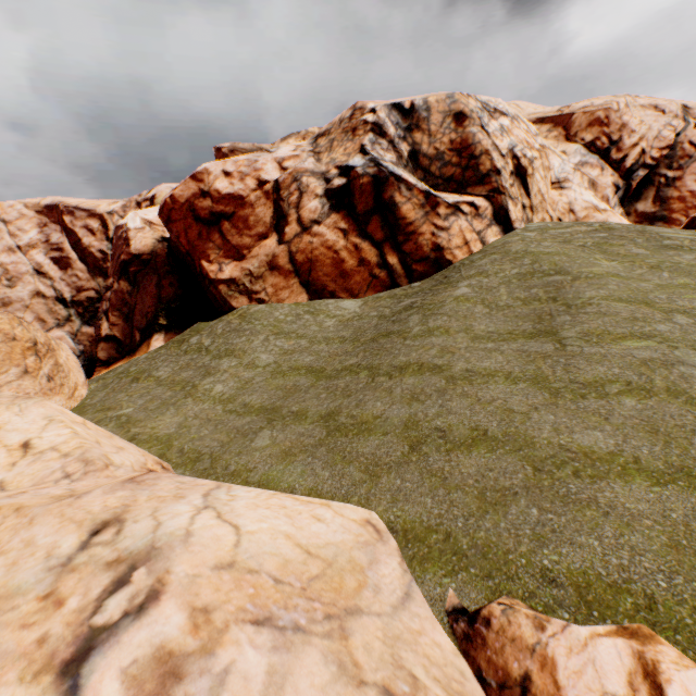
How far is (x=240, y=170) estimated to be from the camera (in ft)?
84.5

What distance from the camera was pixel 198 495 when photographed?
23.0 feet

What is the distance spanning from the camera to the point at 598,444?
25.6 feet

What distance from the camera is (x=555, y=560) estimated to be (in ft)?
19.1

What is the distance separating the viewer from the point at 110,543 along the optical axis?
5340 millimetres

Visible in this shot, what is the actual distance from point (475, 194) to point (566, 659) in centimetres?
2653

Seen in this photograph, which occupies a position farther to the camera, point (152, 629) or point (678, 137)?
point (678, 137)

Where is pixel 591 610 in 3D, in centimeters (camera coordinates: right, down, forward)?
(356, 385, 510)

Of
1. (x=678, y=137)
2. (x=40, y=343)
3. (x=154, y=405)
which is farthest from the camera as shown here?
(x=678, y=137)

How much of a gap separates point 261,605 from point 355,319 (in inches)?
688

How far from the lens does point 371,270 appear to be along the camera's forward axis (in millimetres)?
24516

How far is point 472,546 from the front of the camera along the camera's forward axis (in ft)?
21.2

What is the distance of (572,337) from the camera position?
1220cm

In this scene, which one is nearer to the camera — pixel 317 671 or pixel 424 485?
pixel 317 671

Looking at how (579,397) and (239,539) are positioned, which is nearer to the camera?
(239,539)

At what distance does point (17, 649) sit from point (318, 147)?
3023cm

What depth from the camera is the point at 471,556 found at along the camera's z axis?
249 inches

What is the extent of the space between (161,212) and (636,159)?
47091 mm

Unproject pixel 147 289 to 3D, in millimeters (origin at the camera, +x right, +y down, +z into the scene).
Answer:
(-17009, -4932, 29500)

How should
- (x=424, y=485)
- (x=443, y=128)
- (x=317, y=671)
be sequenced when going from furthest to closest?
(x=443, y=128), (x=424, y=485), (x=317, y=671)

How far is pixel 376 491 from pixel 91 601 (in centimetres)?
567

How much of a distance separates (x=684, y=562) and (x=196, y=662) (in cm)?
696

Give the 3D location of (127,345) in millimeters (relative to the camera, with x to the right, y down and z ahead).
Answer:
(-19667, -243, 31078)
